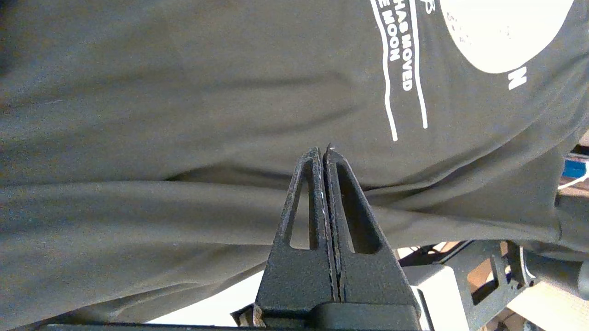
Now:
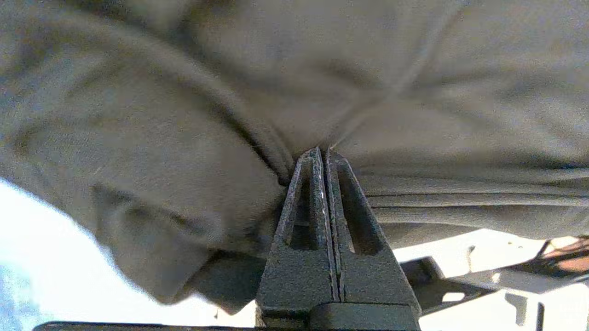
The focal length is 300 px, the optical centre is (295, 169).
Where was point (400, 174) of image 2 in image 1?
[197, 262]
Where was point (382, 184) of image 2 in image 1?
[181, 276]
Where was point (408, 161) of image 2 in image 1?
[200, 250]
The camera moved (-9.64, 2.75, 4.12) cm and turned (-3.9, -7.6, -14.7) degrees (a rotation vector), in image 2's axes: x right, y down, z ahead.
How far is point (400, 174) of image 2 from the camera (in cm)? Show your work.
Same point in image 1: (197, 262)
Lens distortion: small
Without the rotation = (197, 262) rotated by (3.9, 7.6, 14.7) degrees = (224, 216)
Disparity in x = 224 - 400 = -176 px
Pixels from centre = 224 - 295 = -71 px
Depth = (focal length * move right - pixels from centre * move ahead) / disparity = (300 * (-9.64) - (-71) * 4.12) / (-176) = (-2892 - (-292.52)) / (-176) = -2599.48 / (-176) = 14.8 cm
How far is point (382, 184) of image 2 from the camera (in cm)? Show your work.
Same point in image 1: (181, 276)
Lens distortion: small
Without the rotation = (181, 276) rotated by (3.9, 7.6, 14.7) degrees = (207, 224)
Disparity in x = 207 - 382 = -175 px
Pixels from centre = 207 - 295 = -88 px
Depth = (focal length * move right - pixels from centre * move ahead) / disparity = (300 * (-9.64) - (-88) * 4.12) / (-175) = (-2892 - (-362.56)) / (-175) = -2529.44 / (-175) = 14.5 cm
